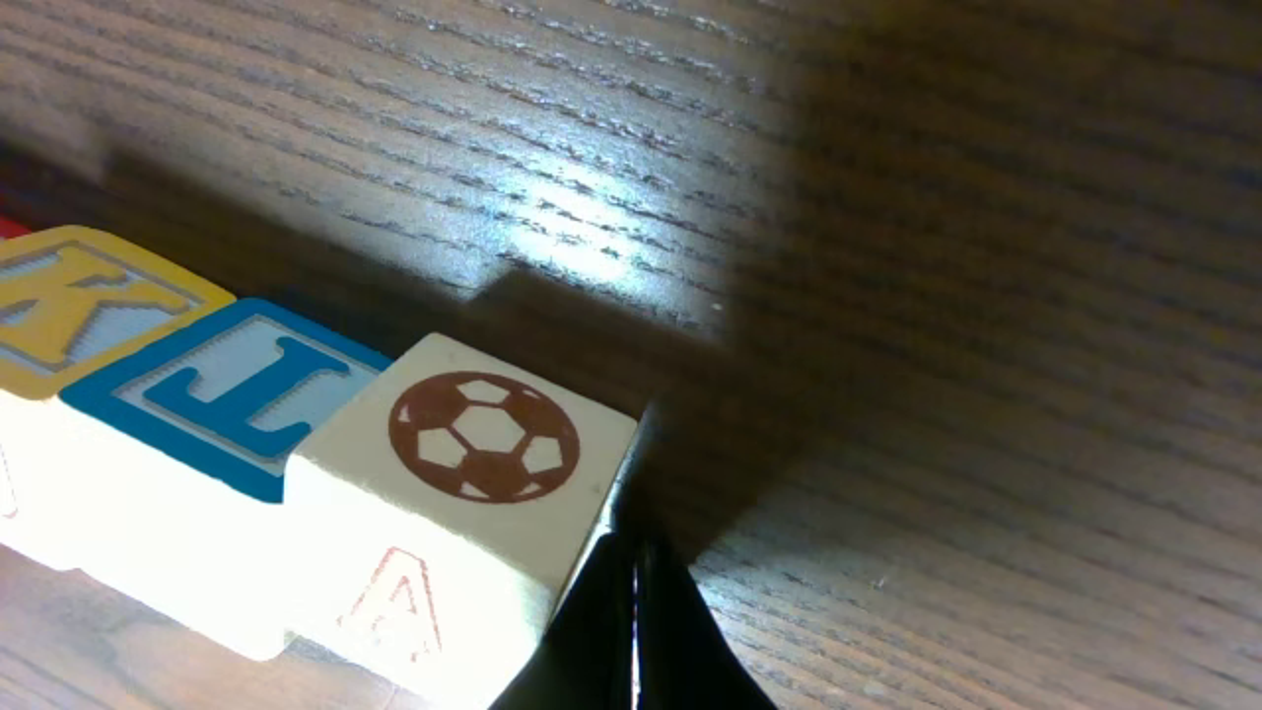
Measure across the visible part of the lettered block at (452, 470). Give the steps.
Actual span ~ 4.1 cm
Endpoints: (367, 665), (500, 361)
Apparent span = sqrt((500 - 367)**2 + (665 - 361)**2) = 332 px
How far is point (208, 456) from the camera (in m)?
0.071
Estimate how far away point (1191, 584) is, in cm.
7.6
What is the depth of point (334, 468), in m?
0.065
